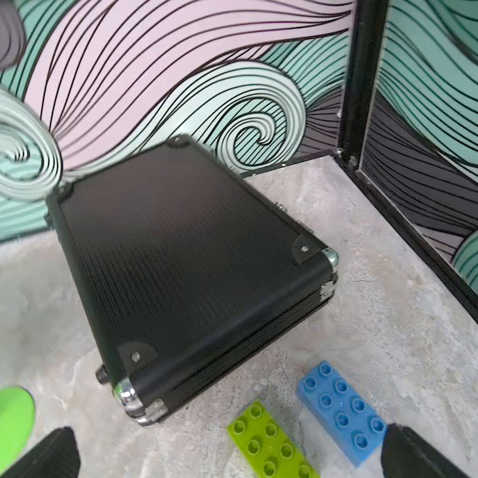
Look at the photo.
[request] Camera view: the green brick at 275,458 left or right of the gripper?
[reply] The answer is right.
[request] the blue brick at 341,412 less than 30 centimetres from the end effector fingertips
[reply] Yes
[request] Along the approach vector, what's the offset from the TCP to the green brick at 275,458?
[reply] 8.0 centimetres or so.
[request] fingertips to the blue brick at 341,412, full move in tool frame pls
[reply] It's 8.7 centimetres to the right, 10.9 centimetres down and 10.4 centimetres forward.
